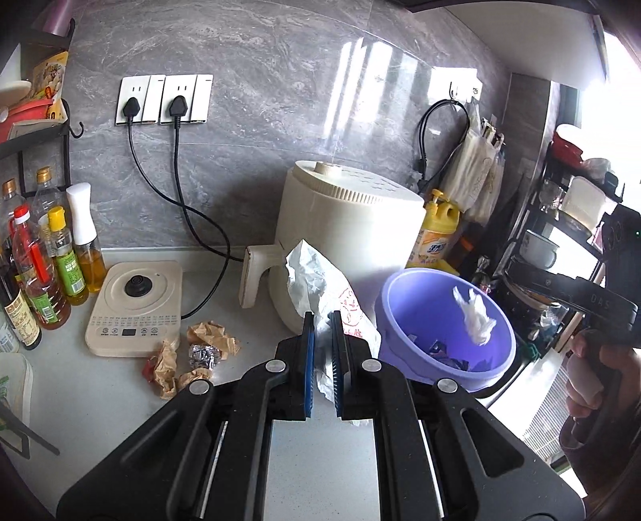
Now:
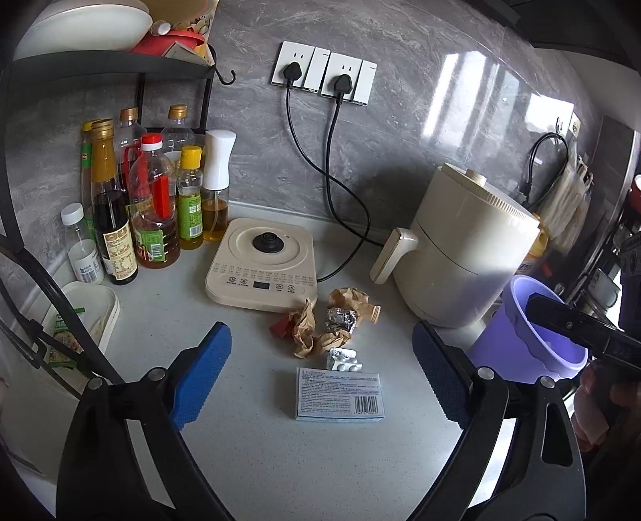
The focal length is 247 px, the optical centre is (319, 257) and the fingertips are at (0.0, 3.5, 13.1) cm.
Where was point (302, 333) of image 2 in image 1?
[165, 376]
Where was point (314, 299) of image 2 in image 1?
[175, 339]
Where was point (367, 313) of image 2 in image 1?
[223, 346]
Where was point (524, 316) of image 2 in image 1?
[396, 327]
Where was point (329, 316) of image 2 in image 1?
[189, 354]
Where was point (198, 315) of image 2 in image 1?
[87, 368]
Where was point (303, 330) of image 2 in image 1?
[164, 373]
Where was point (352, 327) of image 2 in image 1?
[211, 363]
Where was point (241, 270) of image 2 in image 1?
[113, 319]
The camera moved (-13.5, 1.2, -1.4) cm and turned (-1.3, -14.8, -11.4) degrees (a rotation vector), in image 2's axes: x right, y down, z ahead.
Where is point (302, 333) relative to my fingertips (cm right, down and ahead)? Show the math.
In image 1: (165, 376)
Lens distortion: too large to triangulate
Depth by eye ≈ 30.5 cm
Right of the camera ≈ -2.2 cm
Down from the camera ≈ 9.8 cm
Offset = (right, down, depth) - fingertips = (-2.2, 9.8, 30.5) - (0.0, 3.5, 13.1) = (-2.2, 6.3, 17.4) cm
Is that point where the fingertips would close? no
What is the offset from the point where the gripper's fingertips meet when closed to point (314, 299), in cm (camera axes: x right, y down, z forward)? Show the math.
In image 1: (175, 339)
Lens distortion: too large to triangulate
Depth by eye ≈ 35.6 cm
Right of the camera ≈ -0.8 cm
Down from the camera ≈ 6.2 cm
Offset = (right, down, depth) - fingertips = (-0.8, 6.2, 35.6) - (0.0, 3.5, 13.1) = (-0.8, 2.7, 22.5) cm
Is that point where the fingertips would close? no
